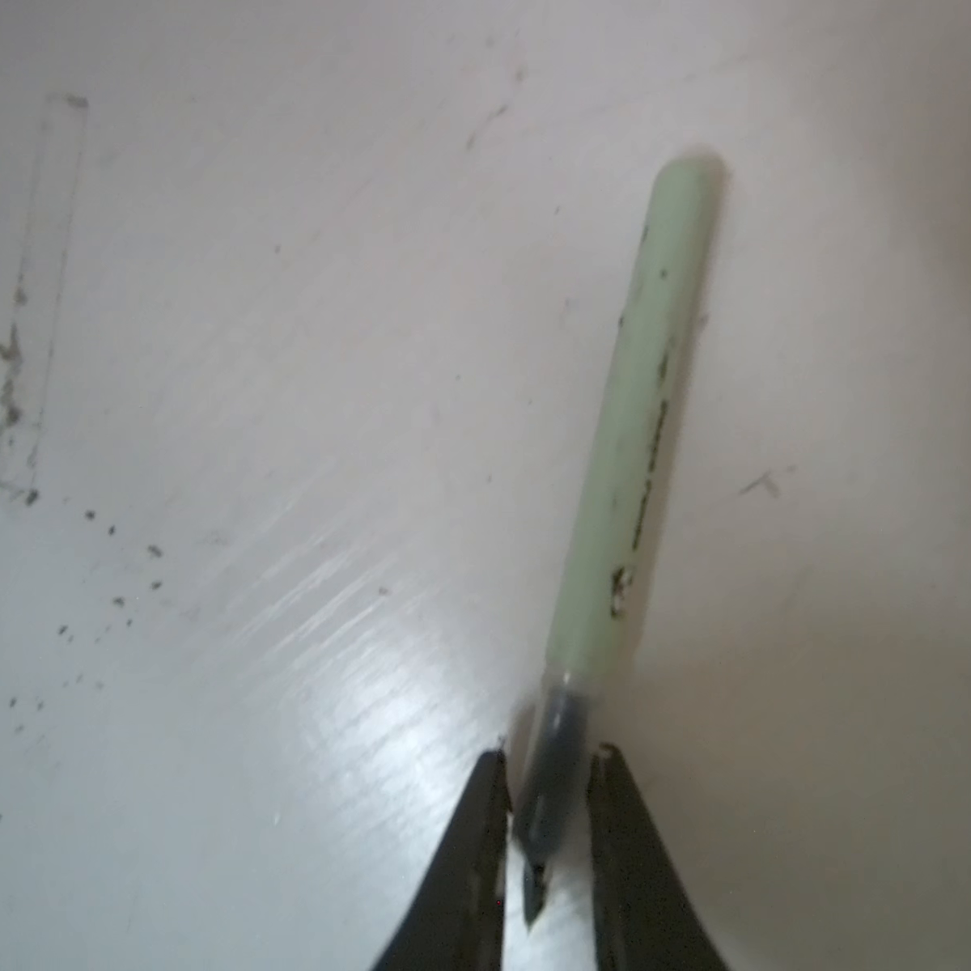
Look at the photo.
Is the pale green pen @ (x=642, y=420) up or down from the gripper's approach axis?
Shift up.
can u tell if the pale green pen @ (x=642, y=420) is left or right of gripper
Pretty sure it's right.
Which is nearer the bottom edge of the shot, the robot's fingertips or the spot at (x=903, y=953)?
The spot at (x=903, y=953) is closer to the bottom edge than the robot's fingertips.
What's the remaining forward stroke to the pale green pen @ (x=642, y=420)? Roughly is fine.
Around 1 in to go.
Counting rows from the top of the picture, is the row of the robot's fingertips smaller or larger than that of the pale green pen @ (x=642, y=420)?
The row number is larger for the robot's fingertips.
